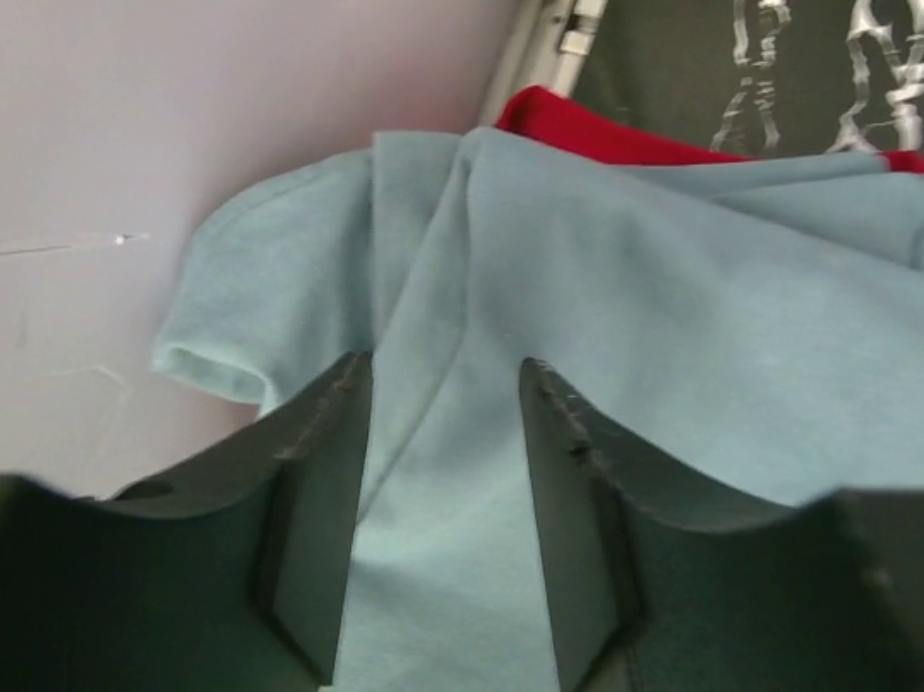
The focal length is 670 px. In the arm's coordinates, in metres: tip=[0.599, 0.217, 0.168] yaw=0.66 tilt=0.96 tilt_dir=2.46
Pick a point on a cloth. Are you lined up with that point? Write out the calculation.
Cloth: at (784, 317)
Going straight down, the gripper lands at: (479, 368)
Error right in the image ~ 0.074 m
Error up in the image ~ 0.014 m
Image right, in the arm's axes = (cos(yaw), sin(yaw)) = (cos(0.66), sin(0.66)) = (0.790, 0.613)
Image up, in the arm's axes = (-sin(yaw), cos(yaw)) = (-0.613, 0.790)
Move = error right * image right + error up * image up = 0.074 * (0.790, 0.613) + 0.014 * (-0.613, 0.790) = (0.050, 0.056) m
New position = tip + move = (0.599, 0.217) + (0.050, 0.056) = (0.649, 0.273) m
Distance to move = sqrt(0.050**2 + 0.056**2) = 0.075 m
Lined up (within 0.02 m)? 0.075 >= 0.02, so no
